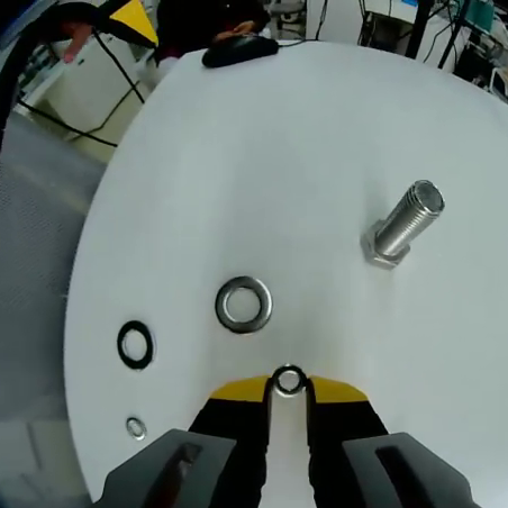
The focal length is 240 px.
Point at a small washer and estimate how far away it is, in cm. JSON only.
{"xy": [239, 326], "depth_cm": 14.1}
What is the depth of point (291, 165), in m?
0.171
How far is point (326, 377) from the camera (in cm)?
13.2
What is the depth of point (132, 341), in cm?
14.1
